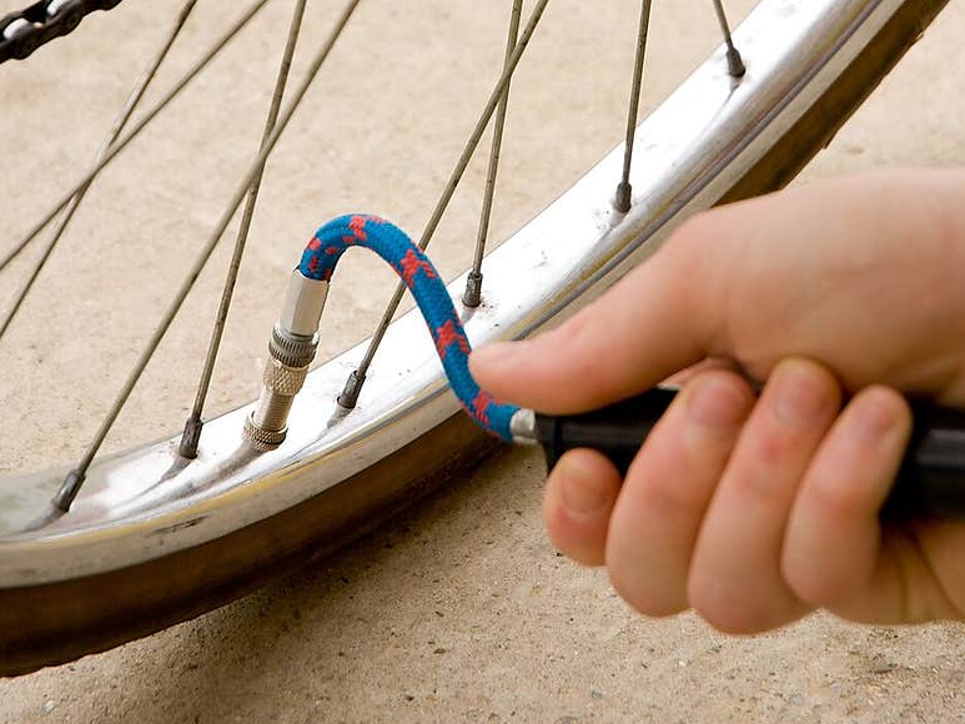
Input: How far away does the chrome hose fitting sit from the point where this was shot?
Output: 27.1 inches.
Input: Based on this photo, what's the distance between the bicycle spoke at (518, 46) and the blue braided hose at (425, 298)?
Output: 5.2 inches.
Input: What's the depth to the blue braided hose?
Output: 24.7 inches.
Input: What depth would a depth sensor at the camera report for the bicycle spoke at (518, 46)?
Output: 29.5 inches.
